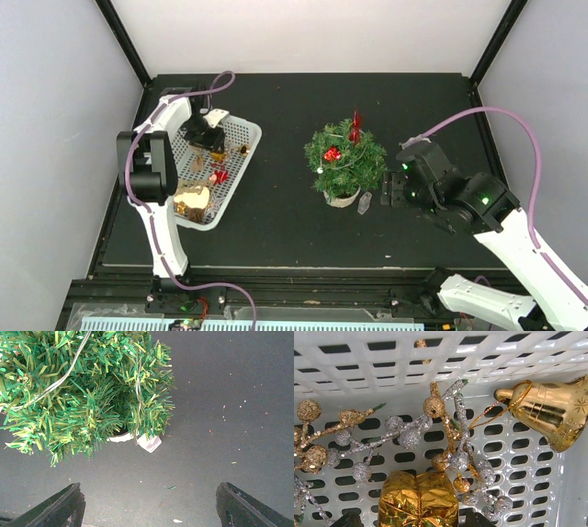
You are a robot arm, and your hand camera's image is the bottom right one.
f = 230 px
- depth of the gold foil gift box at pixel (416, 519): 3.6 inches
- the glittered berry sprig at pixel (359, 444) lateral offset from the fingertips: 1.0 inches to the left
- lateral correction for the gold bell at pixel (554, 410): right
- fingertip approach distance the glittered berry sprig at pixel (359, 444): 0.9 inches
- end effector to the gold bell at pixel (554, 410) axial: 0.8 inches
